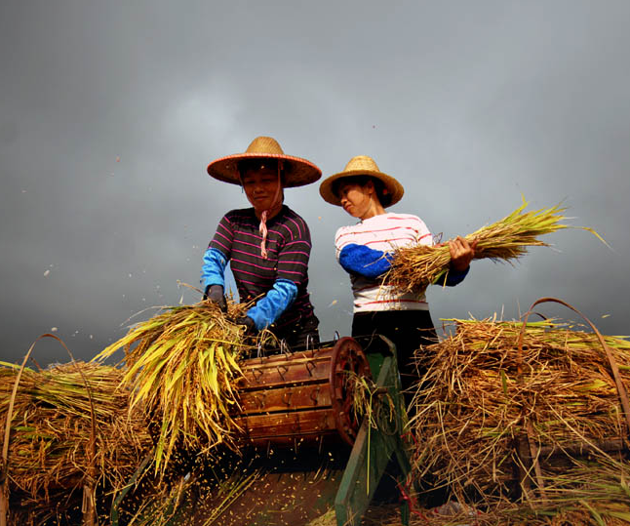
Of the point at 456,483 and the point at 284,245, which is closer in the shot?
the point at 456,483

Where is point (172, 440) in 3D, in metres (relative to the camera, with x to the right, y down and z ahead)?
(-0.76, 0.94, 2.69)

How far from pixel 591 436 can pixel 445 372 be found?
0.83m

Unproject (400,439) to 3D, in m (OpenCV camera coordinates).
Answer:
(0.55, 1.15, 3.36)

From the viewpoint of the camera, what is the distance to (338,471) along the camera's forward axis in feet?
9.78

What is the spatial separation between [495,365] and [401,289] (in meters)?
0.75

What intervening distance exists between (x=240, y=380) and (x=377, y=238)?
1.39 metres

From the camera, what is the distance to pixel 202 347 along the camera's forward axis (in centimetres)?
286

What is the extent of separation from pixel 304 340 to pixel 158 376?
1.09 metres

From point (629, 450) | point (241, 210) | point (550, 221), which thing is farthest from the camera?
point (241, 210)

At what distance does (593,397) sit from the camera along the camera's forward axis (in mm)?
2908

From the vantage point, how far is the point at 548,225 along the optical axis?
324 cm

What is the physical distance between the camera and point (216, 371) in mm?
2735

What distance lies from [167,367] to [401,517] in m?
1.74

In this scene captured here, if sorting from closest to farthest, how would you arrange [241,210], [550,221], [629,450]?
[629,450] < [550,221] < [241,210]

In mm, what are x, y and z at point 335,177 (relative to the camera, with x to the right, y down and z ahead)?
(150, -624, 3839)

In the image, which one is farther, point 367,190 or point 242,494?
point 367,190

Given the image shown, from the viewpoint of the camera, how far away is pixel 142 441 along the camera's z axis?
3.36 meters

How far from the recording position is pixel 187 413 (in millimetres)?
2709

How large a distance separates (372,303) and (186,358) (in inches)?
52.3

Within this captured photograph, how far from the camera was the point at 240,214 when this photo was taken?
380 centimetres

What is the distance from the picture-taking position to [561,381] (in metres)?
3.02
